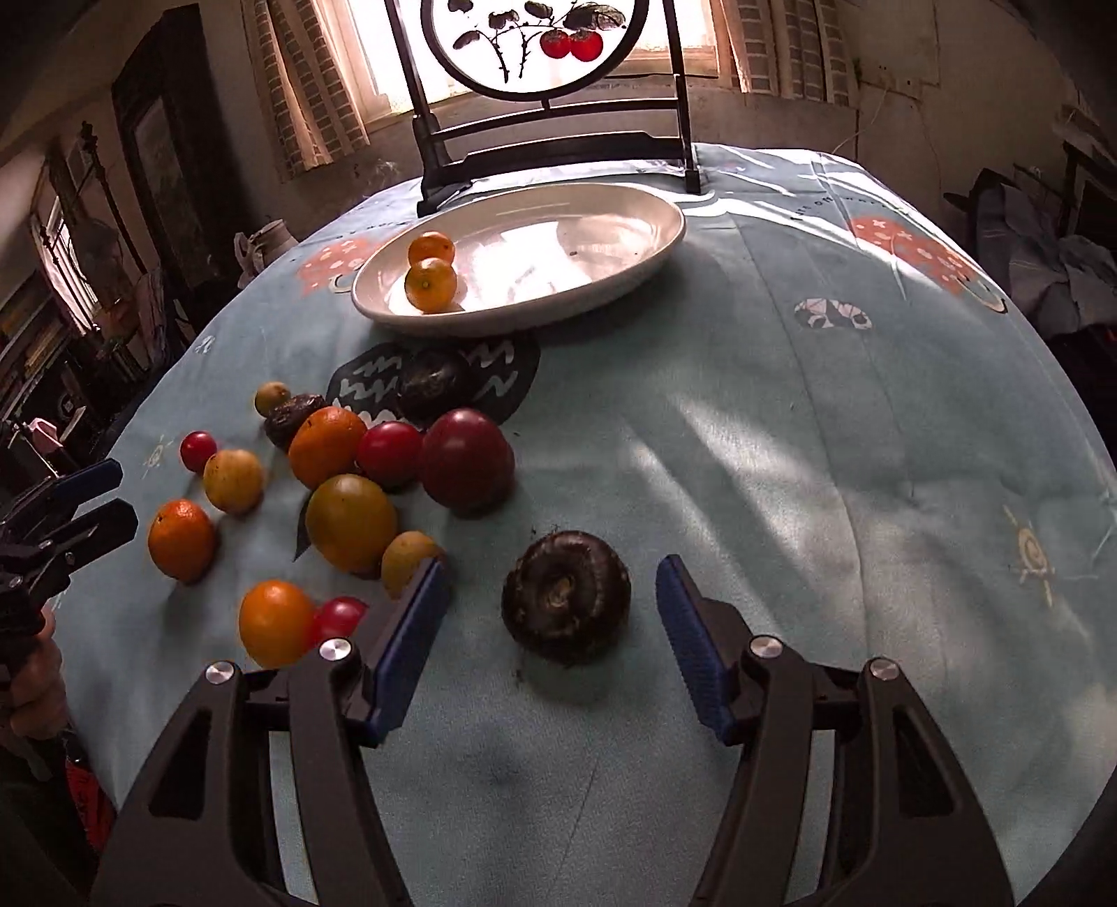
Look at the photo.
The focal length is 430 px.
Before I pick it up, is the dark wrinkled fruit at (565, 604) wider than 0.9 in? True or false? true
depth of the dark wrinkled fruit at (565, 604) 121 mm
